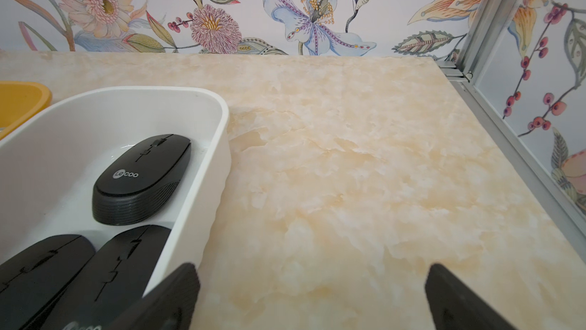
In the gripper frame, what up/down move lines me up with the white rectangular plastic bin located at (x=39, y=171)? 24 mm down
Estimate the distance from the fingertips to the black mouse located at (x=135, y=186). 178 mm
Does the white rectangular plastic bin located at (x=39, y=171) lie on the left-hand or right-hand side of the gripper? left
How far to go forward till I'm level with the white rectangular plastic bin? 109 mm
